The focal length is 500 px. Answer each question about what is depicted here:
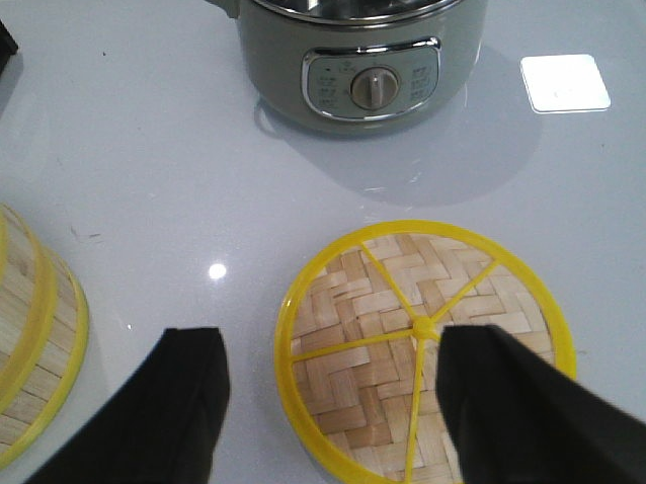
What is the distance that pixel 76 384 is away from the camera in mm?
397

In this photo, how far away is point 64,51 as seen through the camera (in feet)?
2.003

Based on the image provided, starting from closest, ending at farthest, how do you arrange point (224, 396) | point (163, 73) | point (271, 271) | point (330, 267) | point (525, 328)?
point (224, 396), point (525, 328), point (330, 267), point (271, 271), point (163, 73)

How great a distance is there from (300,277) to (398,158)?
170 millimetres

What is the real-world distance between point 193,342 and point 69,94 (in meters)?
0.569

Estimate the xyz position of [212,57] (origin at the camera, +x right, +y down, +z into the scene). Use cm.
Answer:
(-13.2, -22.0, 59.1)

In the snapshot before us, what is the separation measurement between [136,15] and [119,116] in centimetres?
18.0

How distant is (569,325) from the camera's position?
400 mm

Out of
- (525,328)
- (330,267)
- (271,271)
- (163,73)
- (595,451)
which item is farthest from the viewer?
(163,73)

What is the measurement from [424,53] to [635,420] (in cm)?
38.6

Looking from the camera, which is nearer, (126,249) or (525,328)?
(525,328)

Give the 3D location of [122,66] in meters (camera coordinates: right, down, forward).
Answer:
(-0.239, -0.209, 0.590)

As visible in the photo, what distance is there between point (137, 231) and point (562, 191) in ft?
1.305

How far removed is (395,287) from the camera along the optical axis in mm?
385

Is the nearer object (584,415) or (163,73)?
(584,415)

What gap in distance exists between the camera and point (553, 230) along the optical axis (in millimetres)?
445

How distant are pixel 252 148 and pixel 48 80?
0.276 m

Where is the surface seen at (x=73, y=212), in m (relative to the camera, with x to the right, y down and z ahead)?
(-0.241, -0.029, 0.483)

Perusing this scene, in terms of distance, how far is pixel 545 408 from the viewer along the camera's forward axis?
0.080 meters

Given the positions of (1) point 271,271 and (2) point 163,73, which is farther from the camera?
(2) point 163,73

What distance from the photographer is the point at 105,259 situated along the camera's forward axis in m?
0.454

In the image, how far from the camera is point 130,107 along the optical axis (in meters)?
0.554

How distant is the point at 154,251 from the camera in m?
0.456
